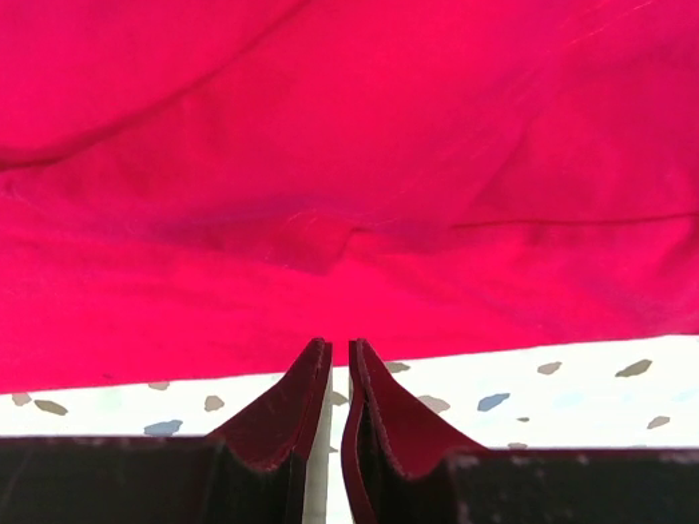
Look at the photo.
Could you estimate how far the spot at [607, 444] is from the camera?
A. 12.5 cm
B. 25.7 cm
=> B. 25.7 cm
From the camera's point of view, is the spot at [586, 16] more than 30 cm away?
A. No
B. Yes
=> A. No
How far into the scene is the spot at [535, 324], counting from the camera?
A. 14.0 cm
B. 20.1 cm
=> B. 20.1 cm
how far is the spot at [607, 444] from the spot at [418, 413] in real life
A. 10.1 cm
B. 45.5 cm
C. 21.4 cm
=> C. 21.4 cm
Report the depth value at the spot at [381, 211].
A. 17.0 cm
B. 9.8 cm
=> A. 17.0 cm
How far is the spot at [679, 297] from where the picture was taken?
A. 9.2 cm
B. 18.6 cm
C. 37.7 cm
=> B. 18.6 cm
